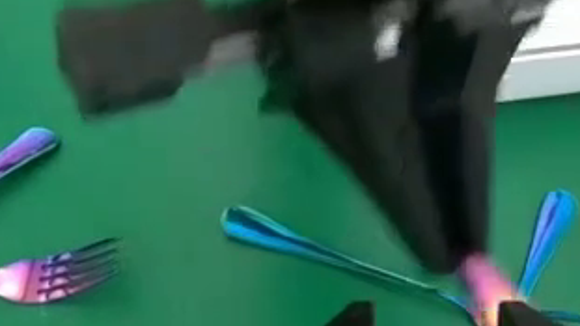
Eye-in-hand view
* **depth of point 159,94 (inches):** 5.9
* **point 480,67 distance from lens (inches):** 7.0
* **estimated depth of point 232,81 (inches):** 14.9
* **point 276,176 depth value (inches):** 13.3
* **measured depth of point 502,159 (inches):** 13.2
